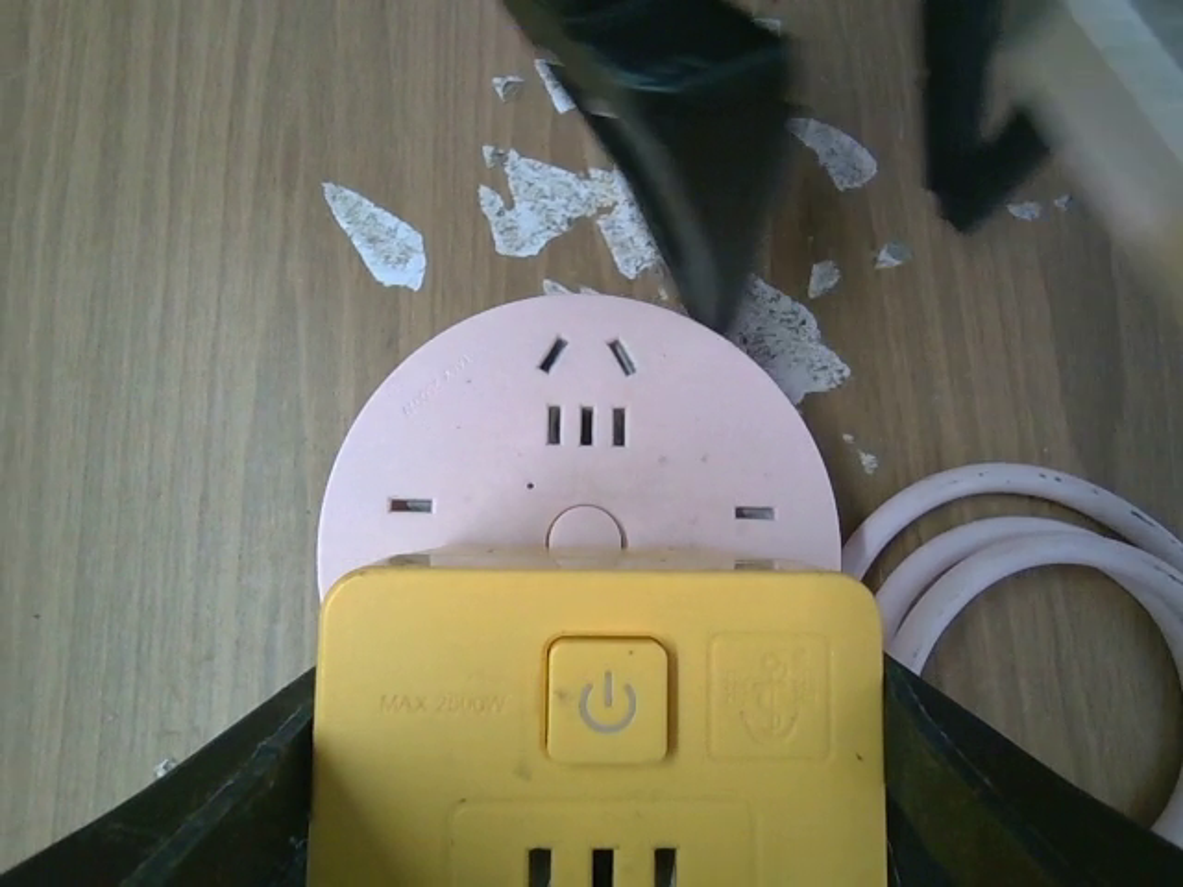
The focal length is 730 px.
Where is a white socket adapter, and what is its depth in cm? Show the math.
Position in the image: (557, 420)
Endpoints: (341, 450), (805, 427)
Size in the image = sqrt((805 - 341)**2 + (450 - 427)**2) = 465 px
Actual size ~ 9.1 cm
Distance from the camera = focal length * actual size / size in the image = 730 * 9.1 / 465 = 14.3 cm
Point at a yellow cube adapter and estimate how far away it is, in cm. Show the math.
Position in the image: (618, 721)
Endpoints: (315, 719), (880, 719)
Size in the image = 880 - 315 = 565 px
Actual size ~ 5.8 cm
Distance from the camera = focal length * actual size / size in the image = 730 * 5.8 / 565 = 7.5 cm
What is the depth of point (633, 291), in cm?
18.1
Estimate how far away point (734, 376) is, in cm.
14.5
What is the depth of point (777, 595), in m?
0.08
